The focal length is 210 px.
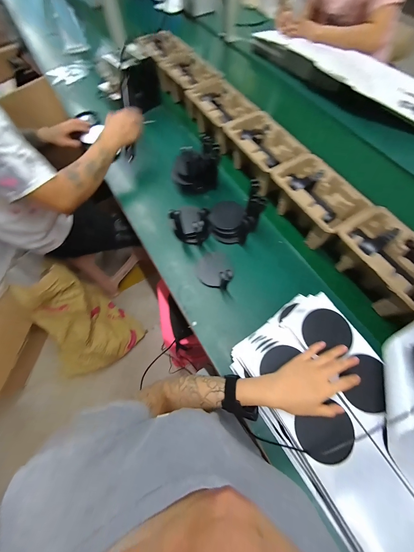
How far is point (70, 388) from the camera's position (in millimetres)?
1046

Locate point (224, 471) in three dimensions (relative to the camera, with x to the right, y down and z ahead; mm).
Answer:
(19, 218, 238)

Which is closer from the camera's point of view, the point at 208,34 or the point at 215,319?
the point at 215,319

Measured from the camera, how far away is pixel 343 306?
509 mm

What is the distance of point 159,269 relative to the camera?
59.8 centimetres

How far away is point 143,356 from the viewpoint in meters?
1.19

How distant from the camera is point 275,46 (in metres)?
0.90

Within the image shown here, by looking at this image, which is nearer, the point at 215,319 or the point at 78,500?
the point at 78,500

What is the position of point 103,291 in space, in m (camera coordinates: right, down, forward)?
(-0.560, 0.081, 1.152)

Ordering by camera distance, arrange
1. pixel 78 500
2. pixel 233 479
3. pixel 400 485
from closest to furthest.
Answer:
pixel 78 500 < pixel 233 479 < pixel 400 485

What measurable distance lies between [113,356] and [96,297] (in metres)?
0.32

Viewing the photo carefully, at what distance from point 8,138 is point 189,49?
751 millimetres

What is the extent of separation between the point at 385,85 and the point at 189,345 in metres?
1.22

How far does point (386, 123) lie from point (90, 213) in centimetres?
123.2

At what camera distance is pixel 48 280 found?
2.518ft

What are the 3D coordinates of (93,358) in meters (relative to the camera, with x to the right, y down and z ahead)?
(-0.551, 0.399, 1.040)

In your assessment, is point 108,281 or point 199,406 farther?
point 108,281

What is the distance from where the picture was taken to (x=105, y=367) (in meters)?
1.11

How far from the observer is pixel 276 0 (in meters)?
1.27

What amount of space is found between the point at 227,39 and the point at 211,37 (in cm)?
27.1

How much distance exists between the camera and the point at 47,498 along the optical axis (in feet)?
0.58

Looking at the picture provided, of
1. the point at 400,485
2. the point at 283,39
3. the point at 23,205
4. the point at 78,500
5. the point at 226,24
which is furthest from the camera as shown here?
the point at 226,24

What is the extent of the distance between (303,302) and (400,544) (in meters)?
0.37
